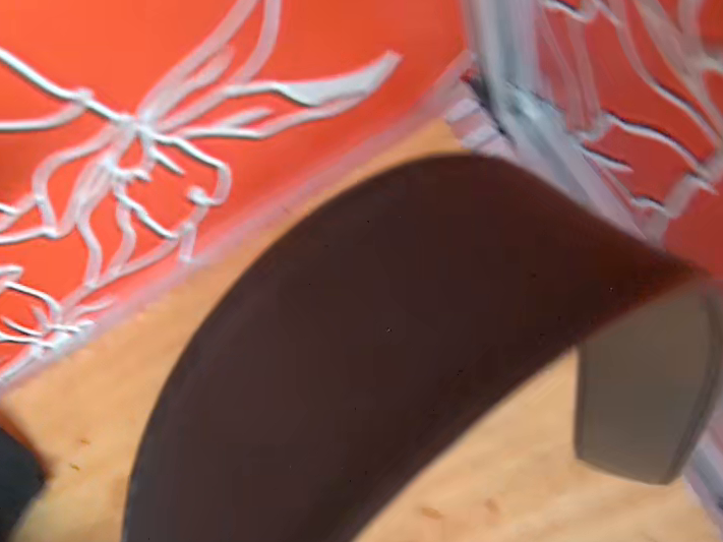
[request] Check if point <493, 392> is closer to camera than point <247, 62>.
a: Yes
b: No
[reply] a
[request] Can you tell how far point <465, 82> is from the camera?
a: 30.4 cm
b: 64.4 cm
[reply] b
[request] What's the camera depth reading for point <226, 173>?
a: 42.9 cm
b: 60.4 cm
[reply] b
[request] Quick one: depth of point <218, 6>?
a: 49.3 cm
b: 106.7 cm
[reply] a
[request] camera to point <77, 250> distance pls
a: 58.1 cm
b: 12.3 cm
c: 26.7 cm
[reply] a
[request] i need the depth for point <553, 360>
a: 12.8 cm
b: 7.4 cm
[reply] b
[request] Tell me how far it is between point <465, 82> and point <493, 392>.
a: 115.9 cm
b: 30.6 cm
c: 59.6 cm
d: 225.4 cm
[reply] c
